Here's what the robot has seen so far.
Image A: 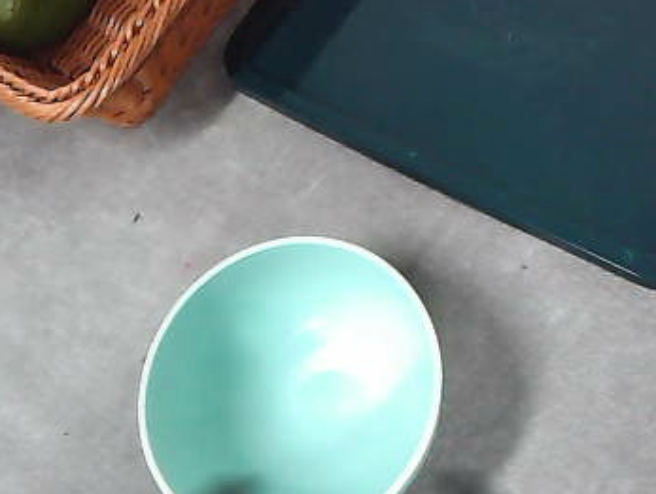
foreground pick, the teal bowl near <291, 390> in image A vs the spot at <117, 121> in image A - the teal bowl near <291, 390> in image A
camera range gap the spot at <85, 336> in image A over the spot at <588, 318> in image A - 73 millimeters
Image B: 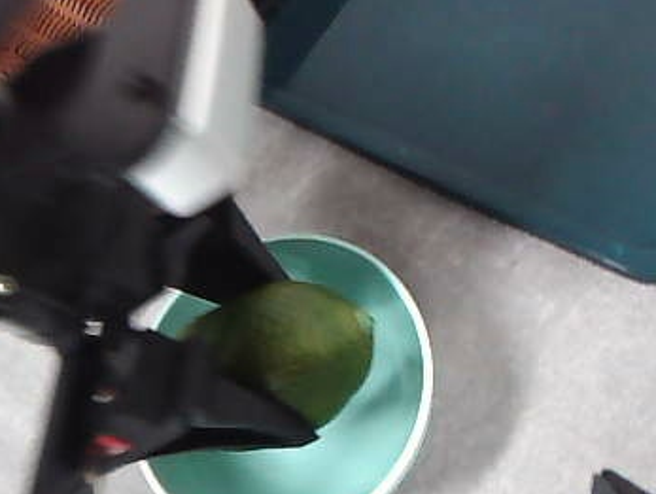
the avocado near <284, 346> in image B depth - 261 millimeters
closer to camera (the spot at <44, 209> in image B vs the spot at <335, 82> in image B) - the spot at <44, 209> in image B
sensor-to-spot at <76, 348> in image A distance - 418 millimeters
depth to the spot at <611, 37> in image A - 394 millimeters
